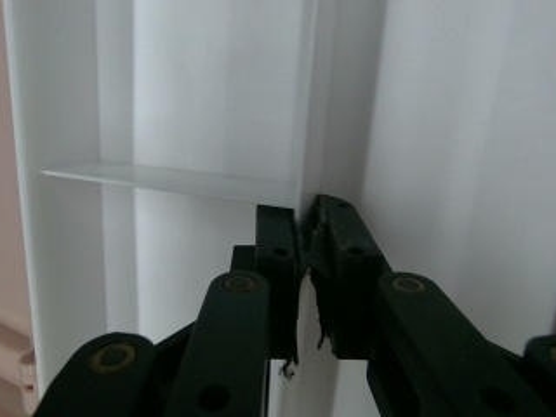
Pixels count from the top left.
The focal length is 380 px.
### If you measured straight from the spot at <450, 155> to the spot at <360, 278> with a ruler, what would you get (cm)?
5.1 cm.

### Out of the spot at <398, 188> and the spot at <360, 278>, which is closer in?
The spot at <360, 278>.

### How far off is the spot at <450, 155> from whoever took this picture (cm)?
10.3 cm.

